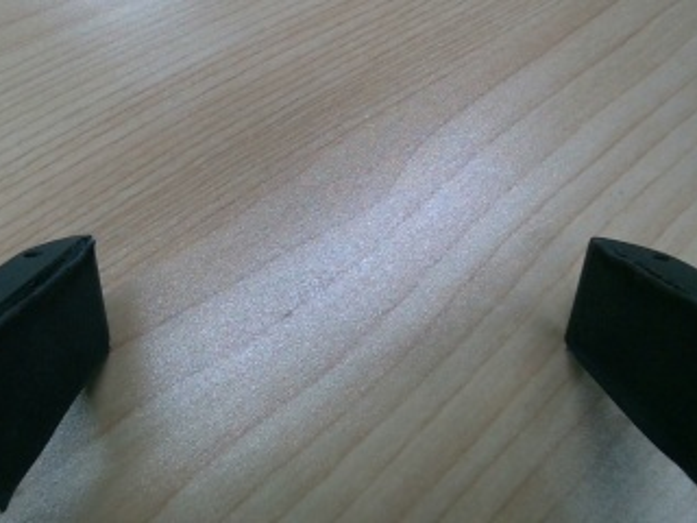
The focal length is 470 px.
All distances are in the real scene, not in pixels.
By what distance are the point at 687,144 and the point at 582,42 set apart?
3.9 centimetres

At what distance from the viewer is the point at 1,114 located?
0.11 m

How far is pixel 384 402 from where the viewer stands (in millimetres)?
95

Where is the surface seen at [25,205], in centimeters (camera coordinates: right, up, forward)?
(-7.6, 1.3, 10.4)

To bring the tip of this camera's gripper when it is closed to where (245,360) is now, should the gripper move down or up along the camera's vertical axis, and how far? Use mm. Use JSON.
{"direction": "down", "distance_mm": 18}

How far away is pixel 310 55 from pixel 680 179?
3.89 inches

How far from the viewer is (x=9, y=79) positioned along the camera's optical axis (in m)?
0.12

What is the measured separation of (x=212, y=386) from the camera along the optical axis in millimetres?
93

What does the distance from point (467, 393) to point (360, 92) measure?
79 millimetres

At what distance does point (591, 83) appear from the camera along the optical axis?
13.3 centimetres

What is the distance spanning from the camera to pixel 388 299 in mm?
104

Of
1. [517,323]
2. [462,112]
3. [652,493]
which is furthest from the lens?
[462,112]

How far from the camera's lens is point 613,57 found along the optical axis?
13.7 centimetres

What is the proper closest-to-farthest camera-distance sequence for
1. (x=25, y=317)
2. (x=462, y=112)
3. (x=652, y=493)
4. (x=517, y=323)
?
1. (x=25, y=317)
2. (x=652, y=493)
3. (x=517, y=323)
4. (x=462, y=112)

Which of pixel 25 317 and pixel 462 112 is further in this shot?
pixel 462 112

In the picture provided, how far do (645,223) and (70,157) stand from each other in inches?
5.47

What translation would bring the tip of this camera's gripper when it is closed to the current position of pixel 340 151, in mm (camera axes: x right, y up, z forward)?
(-2, 29, 5)

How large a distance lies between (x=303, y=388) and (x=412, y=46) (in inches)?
3.82

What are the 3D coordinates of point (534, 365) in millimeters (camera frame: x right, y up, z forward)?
(38, -21, 101)

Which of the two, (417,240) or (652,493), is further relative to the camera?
(417,240)

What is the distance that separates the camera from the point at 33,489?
74 millimetres

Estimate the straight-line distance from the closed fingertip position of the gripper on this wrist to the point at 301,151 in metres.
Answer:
0.03

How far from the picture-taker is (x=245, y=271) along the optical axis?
4.05 inches

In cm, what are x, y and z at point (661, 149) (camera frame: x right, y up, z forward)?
(7.9, 2.8, 12.6)

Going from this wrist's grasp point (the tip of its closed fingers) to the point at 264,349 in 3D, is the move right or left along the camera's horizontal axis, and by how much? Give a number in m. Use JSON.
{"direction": "left", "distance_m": 0.017}

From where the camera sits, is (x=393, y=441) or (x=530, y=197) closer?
(x=393, y=441)

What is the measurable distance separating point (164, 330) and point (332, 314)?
0.04 m
